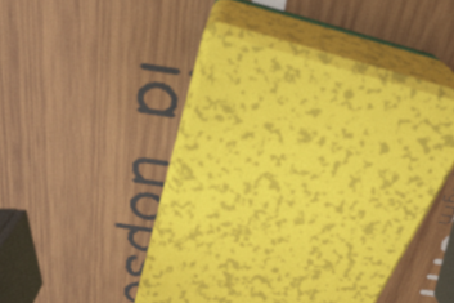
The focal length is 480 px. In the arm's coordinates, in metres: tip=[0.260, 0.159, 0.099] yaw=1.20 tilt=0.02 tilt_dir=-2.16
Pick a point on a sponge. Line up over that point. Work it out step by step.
Sponge: pixel (295, 187)
Where the gripper would land: (238, 221)
Error right in the picture ≈ 0.014 m
Error up in the picture ≈ 0.011 m
Picture right, in the arm's axes = (cos(yaw), sin(yaw)) = (cos(1.20), sin(1.20)) = (0.362, 0.932)
Picture up, in the arm's axes = (-sin(yaw), cos(yaw)) = (-0.932, 0.362)
Move = error right * picture right + error up * picture up = 0.014 * (0.362, 0.932) + 0.011 * (-0.932, 0.362) = (-0.005, 0.017) m
Goal = tip + move = (0.260, 0.159) + (-0.005, 0.017) = (0.255, 0.176) m
Distance to move = sqrt((-0.005)^2 + 0.017^2) = 0.018 m
Lined up before the move (within 0.02 m)? 0.018 < 0.02, so yes
